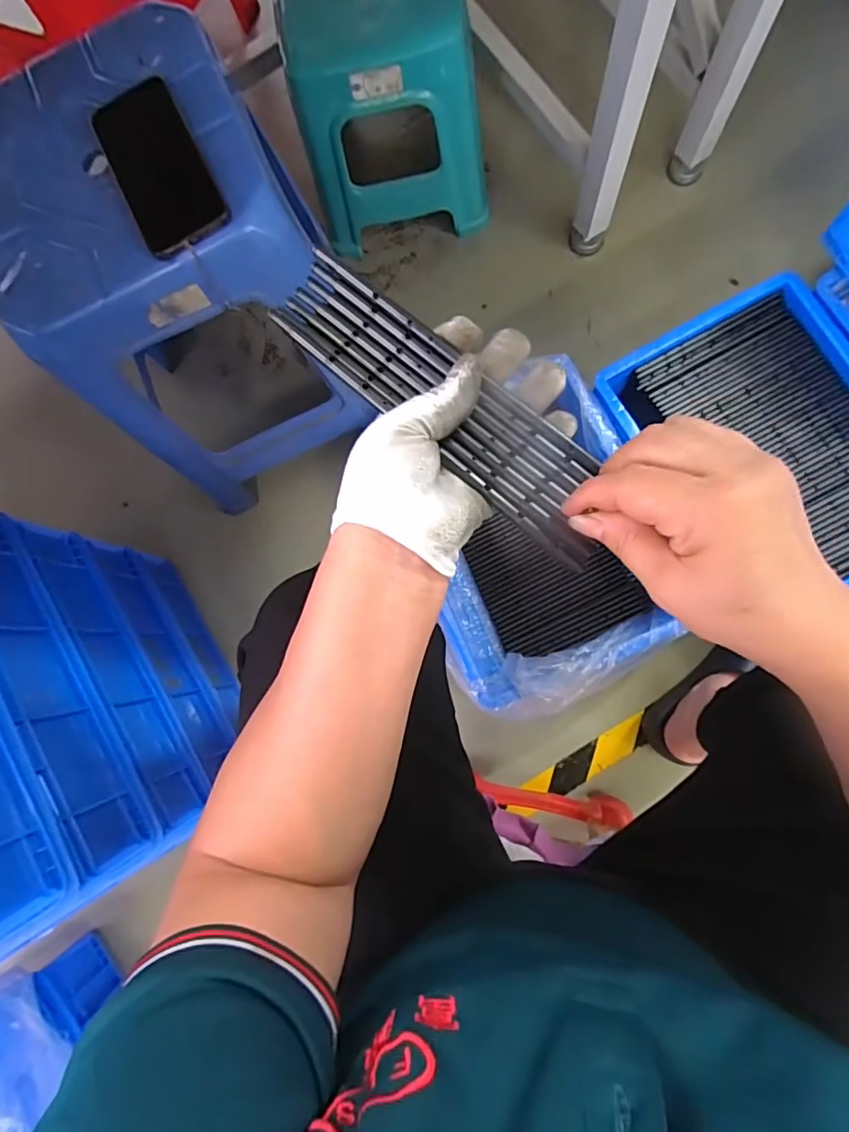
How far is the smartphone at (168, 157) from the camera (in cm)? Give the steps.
Edges: (121, 94), (195, 242)
Physical span parallel to the image plane ~ 14.0 cm
Span in the image = sqrt((195 - 121)**2 + (242 - 94)**2) = 165 px
Focal length ~ 510 px
Depth = focal length * physical span / span in the image = 510 * 14.0 / 165 = 43.3 cm
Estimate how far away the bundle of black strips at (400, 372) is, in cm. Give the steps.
Edges: (285, 301), (596, 548)
Physical span parallel to the image plane ~ 22.2 cm
Span in the image = sqrt((596 - 285)**2 + (548 - 301)**2) = 397 px
Depth = focal length * physical span / span in the image = 510 * 22.2 / 397 = 28.5 cm
